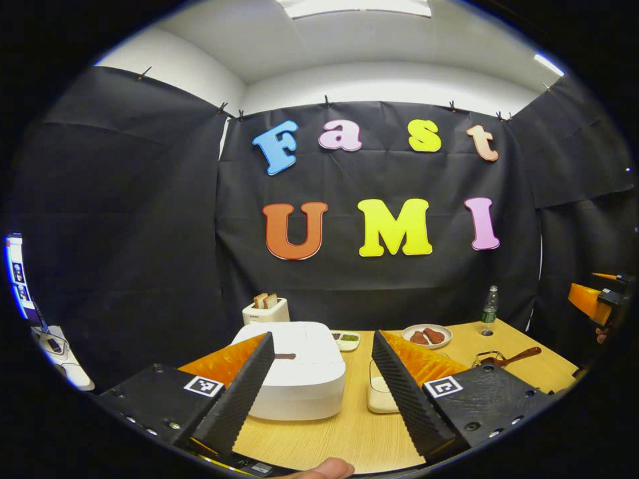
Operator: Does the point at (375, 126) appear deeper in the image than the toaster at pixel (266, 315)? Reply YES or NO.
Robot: YES
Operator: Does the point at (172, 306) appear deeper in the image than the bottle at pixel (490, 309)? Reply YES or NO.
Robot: YES
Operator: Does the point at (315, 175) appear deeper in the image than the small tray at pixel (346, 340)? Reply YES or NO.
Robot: YES
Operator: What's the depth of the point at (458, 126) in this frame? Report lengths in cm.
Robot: 78.8 cm
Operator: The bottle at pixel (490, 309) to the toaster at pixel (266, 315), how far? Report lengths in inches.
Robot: 30.1 in
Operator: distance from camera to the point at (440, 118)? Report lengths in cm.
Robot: 82.2 cm
